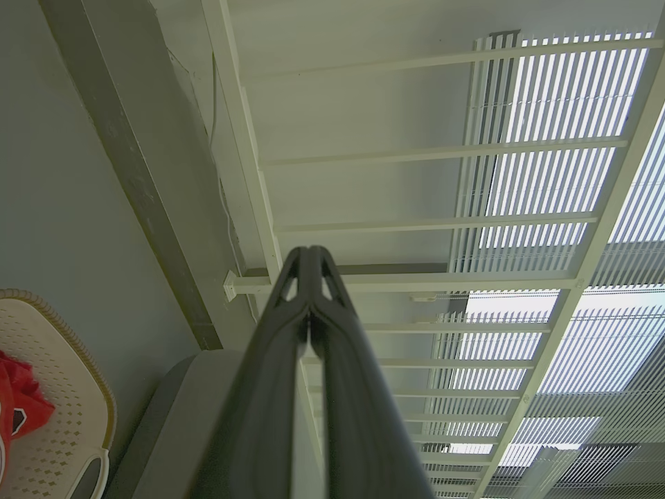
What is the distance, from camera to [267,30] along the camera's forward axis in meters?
0.775

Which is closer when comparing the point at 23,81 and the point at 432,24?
the point at 23,81

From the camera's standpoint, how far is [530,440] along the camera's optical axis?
1.716 metres

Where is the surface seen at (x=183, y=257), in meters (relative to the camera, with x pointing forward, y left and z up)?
(0.761, 0.348, -0.019)

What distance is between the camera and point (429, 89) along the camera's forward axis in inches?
34.88

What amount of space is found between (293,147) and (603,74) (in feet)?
2.486

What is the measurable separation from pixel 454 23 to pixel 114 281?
0.926 metres

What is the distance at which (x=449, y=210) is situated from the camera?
43.56 inches

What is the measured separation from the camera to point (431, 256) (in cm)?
117.2

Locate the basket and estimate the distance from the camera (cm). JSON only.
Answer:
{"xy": [54, 373], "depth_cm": 39.8}

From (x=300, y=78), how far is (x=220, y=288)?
60.4 cm

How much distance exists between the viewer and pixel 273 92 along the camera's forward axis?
894 millimetres

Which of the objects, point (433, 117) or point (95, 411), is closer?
point (95, 411)

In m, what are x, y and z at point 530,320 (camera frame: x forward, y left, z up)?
(1.173, -0.644, -0.231)

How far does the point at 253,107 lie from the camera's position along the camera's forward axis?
0.917 m

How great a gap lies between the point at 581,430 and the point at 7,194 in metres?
2.222

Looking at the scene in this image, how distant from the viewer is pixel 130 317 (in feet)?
2.177

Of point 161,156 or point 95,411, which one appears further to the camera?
point 161,156
